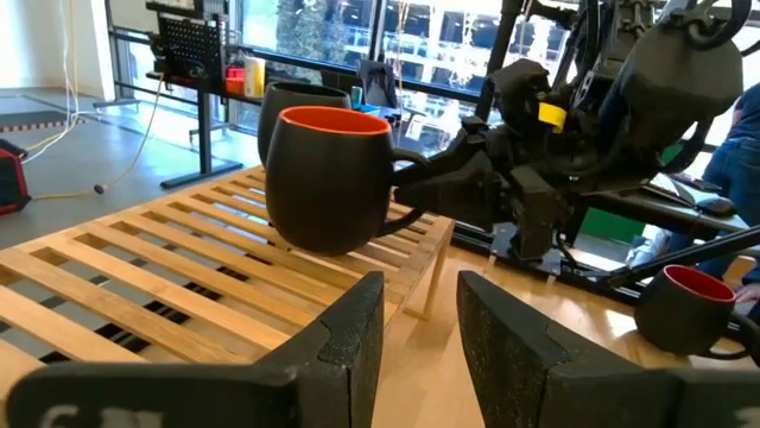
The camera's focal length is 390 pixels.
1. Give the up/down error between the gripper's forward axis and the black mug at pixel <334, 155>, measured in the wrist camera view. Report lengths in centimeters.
0.6 up
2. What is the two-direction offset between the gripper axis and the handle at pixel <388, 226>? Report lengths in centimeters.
0.6 left, 6.4 down
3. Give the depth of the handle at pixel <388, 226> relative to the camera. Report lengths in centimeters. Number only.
33.0
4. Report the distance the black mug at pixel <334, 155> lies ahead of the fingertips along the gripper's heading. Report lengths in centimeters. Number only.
16.7
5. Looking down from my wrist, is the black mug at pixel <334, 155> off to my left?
Yep
